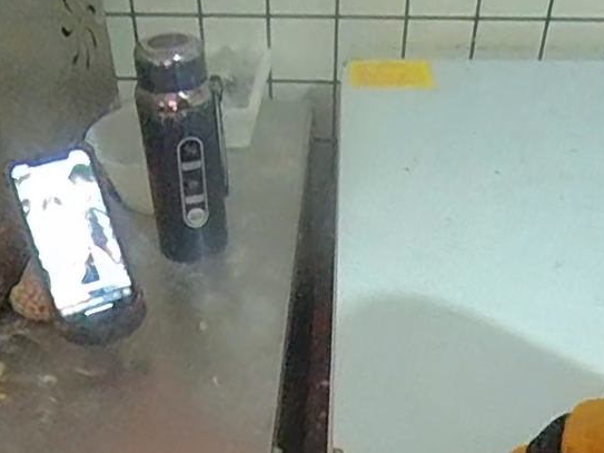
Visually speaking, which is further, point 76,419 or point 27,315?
point 27,315

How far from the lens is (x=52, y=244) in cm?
59.0

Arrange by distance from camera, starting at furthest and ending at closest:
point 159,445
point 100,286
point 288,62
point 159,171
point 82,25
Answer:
point 288,62 → point 82,25 → point 159,171 → point 100,286 → point 159,445

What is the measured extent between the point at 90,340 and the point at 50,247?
0.315 feet

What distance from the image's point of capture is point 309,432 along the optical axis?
2.027 ft

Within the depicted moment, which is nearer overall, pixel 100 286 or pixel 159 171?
pixel 100 286

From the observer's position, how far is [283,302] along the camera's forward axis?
681 millimetres

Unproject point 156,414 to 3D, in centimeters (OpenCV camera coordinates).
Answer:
(-12.0, 15.5, 56.6)

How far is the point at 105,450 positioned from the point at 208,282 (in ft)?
0.700

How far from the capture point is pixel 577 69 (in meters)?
0.894

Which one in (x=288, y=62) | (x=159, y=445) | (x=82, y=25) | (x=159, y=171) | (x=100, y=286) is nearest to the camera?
(x=159, y=445)

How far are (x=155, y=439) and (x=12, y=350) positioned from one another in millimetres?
173

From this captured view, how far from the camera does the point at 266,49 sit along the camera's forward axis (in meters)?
1.050

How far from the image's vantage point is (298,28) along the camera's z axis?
1.034 metres

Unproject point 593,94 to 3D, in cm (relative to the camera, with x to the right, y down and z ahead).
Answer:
(37.2, -16.9, 89.5)

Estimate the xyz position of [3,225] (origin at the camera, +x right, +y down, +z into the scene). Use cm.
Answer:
(-27.9, -0.1, 64.3)

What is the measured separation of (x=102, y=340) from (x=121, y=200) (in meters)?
0.228

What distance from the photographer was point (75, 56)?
2.770 ft

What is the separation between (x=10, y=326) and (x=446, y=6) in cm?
80.5

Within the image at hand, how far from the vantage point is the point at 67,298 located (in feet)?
1.931

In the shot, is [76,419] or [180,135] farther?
[180,135]

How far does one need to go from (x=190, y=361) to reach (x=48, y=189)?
19.4 cm

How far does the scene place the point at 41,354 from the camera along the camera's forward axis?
61.6 centimetres
